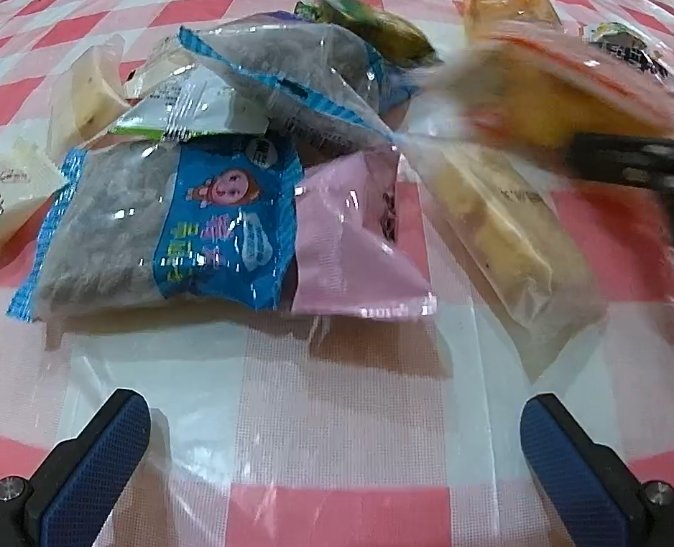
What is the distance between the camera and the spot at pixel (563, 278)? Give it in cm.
11.2 centimeters.
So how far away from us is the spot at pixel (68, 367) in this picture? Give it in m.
0.117 meters.
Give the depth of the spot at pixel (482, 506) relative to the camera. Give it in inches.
3.8 inches.
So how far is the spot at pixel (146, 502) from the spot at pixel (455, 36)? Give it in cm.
28.5 centimeters.
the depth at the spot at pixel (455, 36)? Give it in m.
0.245 meters.
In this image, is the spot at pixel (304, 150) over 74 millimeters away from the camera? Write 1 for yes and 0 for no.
1
